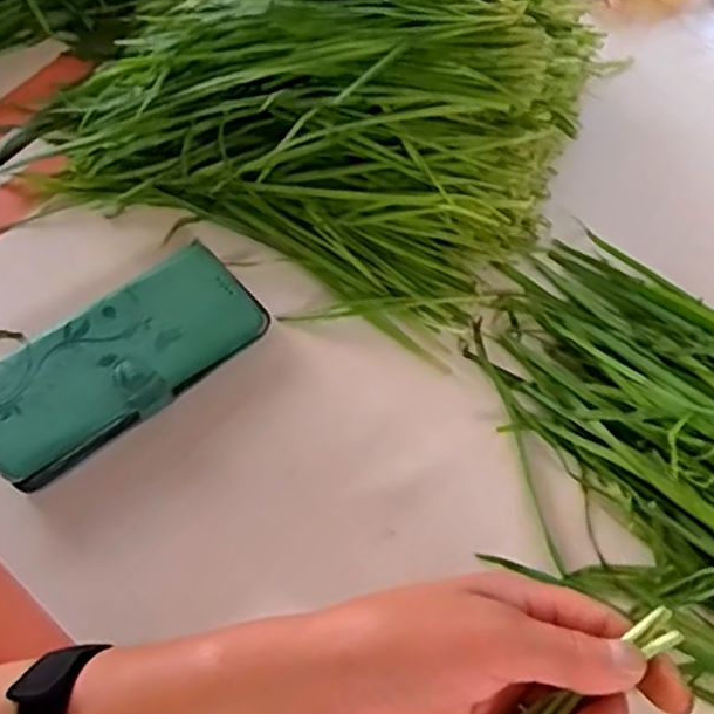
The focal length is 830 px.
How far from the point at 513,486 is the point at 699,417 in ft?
0.315

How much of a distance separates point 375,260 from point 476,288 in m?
0.063

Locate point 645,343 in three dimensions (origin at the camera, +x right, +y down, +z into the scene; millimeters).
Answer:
(157, -8, 456)

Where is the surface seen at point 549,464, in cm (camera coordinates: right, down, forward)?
(9.9, 5.5, 43.4)

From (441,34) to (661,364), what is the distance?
0.211 meters

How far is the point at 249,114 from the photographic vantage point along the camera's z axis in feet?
1.579

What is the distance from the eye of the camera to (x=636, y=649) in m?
0.318

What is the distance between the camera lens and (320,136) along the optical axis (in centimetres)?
46.5

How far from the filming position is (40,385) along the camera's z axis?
0.437 m

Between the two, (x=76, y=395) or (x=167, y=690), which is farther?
(x=76, y=395)

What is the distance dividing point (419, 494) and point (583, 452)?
8.7cm

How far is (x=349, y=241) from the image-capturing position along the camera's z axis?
491mm

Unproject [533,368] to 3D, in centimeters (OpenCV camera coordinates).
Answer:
(9.7, 0.6, 46.1)

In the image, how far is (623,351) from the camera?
0.453 m

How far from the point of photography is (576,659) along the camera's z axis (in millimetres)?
306

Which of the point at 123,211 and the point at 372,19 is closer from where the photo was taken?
the point at 372,19

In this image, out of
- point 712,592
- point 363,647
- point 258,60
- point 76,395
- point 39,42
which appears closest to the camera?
point 363,647

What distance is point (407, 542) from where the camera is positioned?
1.364 feet

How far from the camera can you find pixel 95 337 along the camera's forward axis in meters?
0.455

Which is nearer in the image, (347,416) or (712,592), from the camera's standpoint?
(712,592)

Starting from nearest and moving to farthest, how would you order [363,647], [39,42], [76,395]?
[363,647] → [76,395] → [39,42]

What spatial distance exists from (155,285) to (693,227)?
33.2cm

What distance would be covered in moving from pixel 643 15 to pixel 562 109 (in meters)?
0.198
